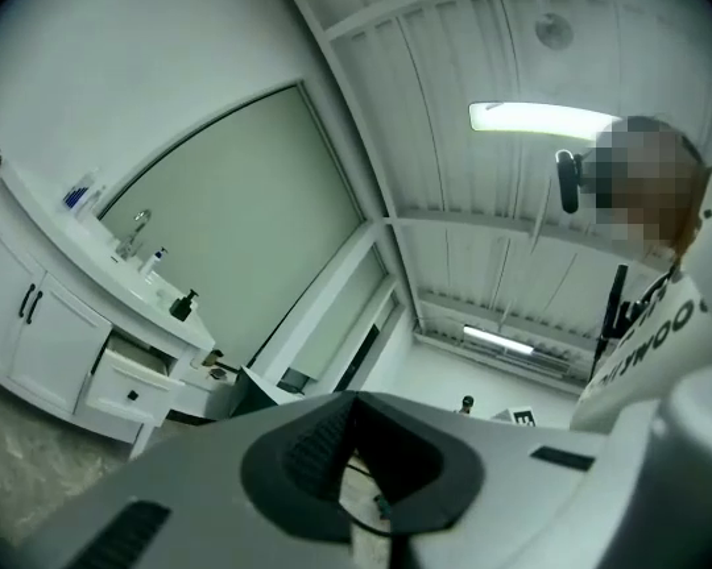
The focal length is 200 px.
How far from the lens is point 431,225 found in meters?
2.003

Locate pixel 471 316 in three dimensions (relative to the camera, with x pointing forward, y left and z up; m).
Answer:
(2.853, -1.811, -0.494)

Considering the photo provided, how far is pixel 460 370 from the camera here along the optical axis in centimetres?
365.6

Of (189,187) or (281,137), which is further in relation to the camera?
(281,137)

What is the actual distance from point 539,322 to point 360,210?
298.7 centimetres

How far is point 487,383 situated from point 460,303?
78.02 inches

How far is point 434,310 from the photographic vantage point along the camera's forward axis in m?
3.513

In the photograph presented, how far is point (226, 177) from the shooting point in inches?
43.68

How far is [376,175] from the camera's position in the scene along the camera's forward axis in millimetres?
1874

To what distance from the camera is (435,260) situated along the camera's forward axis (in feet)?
8.579

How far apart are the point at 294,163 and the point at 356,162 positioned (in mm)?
611

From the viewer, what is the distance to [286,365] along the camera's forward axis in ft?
5.445

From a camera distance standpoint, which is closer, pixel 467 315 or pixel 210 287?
pixel 210 287

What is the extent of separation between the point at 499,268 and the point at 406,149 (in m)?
1.692

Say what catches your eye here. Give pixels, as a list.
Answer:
- open drawer (133,358)

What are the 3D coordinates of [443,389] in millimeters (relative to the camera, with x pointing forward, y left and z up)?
(3546, -1780, -2112)

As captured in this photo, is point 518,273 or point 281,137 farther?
point 518,273

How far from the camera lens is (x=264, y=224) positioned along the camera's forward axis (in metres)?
1.421
